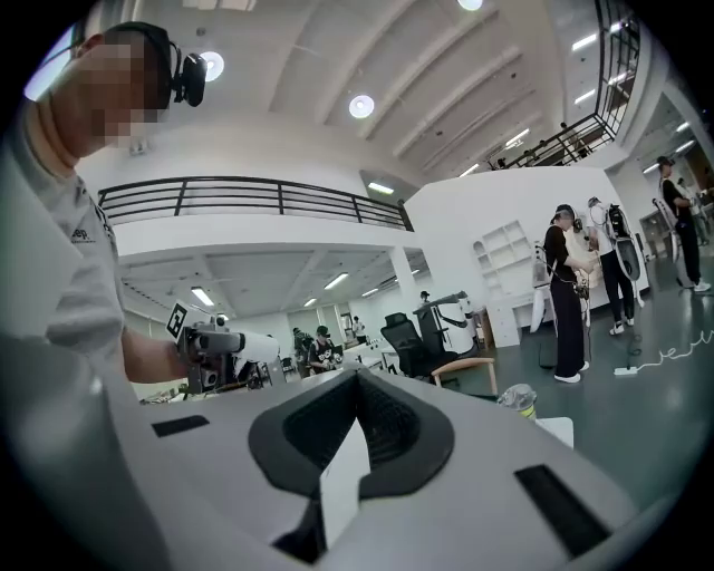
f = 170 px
Prompt: From the camera's point of view, is the spot at (247, 316) more than 4 m away? True or false?
Response: True.

Prompt: The spot at (491, 267) — depth? (Unit: metres) No need to be exact. Just the number.
Response: 2.5

Prompt: The spot at (395, 149) and the spot at (340, 187): which is further from the camera?
Response: spot at (395, 149)

